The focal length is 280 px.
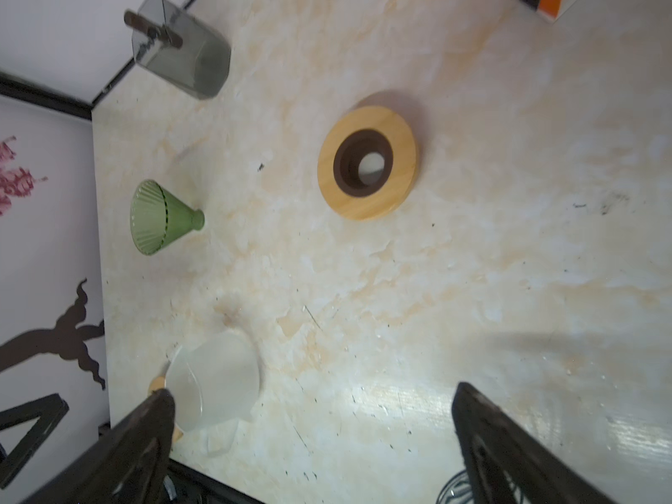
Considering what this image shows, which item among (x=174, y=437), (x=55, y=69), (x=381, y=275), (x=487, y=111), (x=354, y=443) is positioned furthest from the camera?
(x=55, y=69)

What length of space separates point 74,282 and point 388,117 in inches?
31.16

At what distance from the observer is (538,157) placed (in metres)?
0.23

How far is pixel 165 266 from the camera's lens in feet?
1.59

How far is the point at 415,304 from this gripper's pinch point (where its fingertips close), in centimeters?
19.7

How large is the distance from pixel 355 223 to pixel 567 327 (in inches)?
7.30

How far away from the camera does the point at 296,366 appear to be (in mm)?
346

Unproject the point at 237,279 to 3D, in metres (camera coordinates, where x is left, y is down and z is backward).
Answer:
(0.142, 0.037, -0.393)

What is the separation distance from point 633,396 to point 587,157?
0.501ft

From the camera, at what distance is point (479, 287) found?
0.814ft

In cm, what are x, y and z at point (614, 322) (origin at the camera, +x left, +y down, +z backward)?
(-18.7, 4.4, -21.1)

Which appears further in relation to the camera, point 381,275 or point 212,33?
point 212,33

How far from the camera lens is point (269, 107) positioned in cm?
35.4

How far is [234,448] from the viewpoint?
1.330ft

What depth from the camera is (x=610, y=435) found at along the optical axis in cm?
21.5

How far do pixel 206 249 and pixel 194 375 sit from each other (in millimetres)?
186

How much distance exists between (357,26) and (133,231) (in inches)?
15.02

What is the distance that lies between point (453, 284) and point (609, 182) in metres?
0.12

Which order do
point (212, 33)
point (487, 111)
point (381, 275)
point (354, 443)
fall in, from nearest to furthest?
point (487, 111) → point (381, 275) → point (354, 443) → point (212, 33)

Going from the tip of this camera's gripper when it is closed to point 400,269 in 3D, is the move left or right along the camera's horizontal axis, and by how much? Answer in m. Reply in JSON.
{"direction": "right", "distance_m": 0.070}

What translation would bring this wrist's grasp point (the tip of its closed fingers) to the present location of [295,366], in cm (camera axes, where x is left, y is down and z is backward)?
(4.2, 8.4, -25.1)

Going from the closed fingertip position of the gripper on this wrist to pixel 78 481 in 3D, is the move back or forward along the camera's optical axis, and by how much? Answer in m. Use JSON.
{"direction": "back", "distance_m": 0.039}

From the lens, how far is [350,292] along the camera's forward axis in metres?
0.31

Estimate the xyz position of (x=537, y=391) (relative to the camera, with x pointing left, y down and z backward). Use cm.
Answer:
(-15.1, 9.8, -23.3)

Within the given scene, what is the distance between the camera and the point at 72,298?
0.62 meters

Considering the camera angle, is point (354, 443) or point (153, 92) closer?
point (354, 443)

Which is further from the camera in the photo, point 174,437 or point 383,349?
point 174,437
